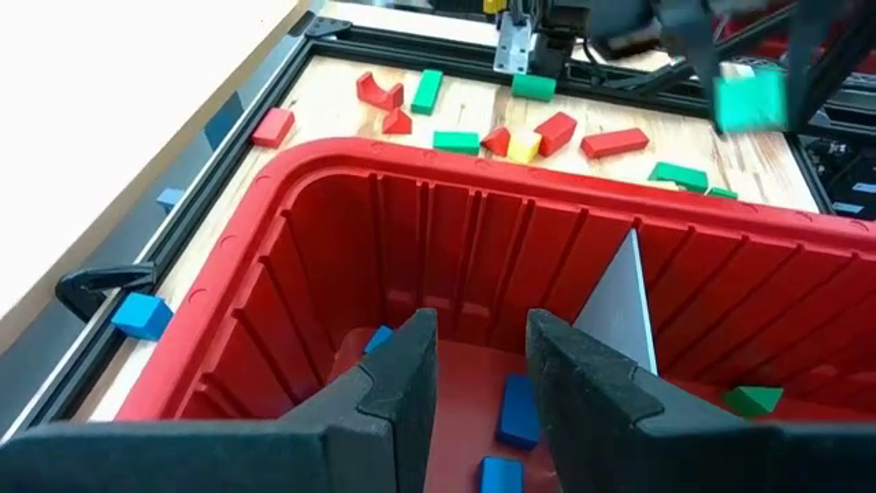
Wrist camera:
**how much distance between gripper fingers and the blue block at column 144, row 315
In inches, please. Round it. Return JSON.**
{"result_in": 15}

